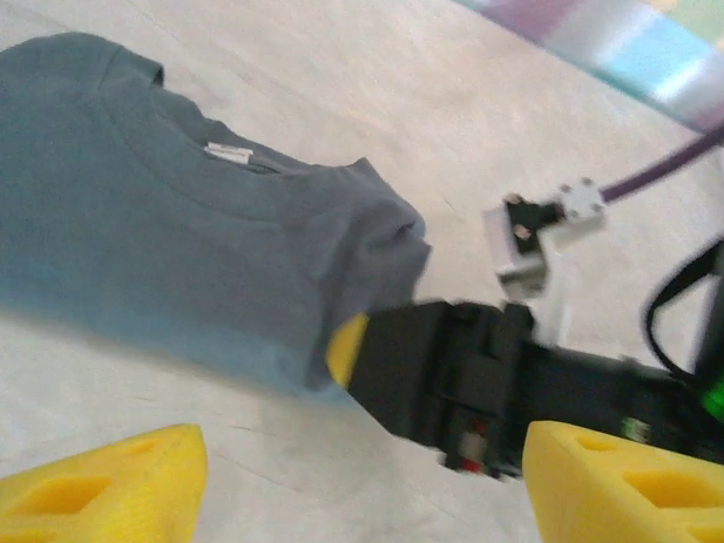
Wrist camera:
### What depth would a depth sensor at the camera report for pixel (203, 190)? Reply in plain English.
The range from the camera to pixel (203, 190) is 27.9 cm.

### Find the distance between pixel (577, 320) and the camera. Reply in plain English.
In this image, the depth of pixel (577, 320) is roughly 40.2 cm.

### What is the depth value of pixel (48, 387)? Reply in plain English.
Looking through the camera, pixel (48, 387) is about 23.2 cm away.

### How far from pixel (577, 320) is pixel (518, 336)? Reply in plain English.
A straight line from pixel (518, 336) to pixel (577, 320) would be 26.7 cm long.

